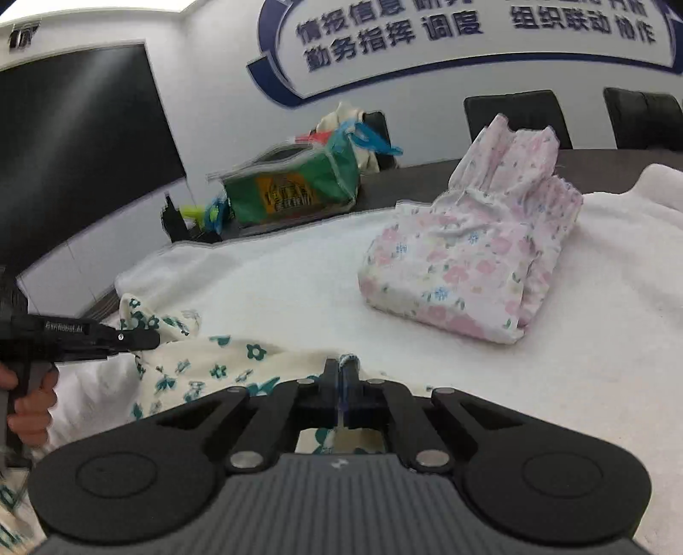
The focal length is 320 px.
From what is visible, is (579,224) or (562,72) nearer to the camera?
(579,224)

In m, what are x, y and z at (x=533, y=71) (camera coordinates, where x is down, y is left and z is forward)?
(-1.583, -1.387, 1.579)

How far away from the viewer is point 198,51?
218.2cm

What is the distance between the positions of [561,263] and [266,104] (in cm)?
278.5

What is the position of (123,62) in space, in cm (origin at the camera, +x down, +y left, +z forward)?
(-186.0, 177.5, 161.0)

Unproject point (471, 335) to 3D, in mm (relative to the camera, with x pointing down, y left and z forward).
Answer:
(32, -92, 211)

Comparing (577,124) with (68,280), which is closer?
(68,280)

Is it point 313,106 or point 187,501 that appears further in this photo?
point 313,106

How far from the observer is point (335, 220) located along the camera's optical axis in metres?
0.529

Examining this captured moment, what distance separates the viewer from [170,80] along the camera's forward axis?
2.066m

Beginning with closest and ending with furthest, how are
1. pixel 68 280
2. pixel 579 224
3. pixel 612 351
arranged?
pixel 612 351, pixel 579 224, pixel 68 280

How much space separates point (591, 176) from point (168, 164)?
8.839 ft

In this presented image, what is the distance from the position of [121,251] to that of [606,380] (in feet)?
7.879

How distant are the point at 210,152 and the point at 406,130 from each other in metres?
1.763

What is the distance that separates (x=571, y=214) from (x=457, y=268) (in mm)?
173

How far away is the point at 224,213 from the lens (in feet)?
2.642

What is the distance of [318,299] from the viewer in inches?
12.96

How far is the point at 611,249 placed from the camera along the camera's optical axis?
0.241 meters

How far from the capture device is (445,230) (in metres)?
0.263

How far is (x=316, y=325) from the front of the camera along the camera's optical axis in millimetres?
291

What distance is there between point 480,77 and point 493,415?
250.3 centimetres

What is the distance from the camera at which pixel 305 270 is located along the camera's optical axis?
0.401m

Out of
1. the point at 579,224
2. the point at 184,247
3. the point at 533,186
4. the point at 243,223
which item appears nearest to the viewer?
the point at 533,186
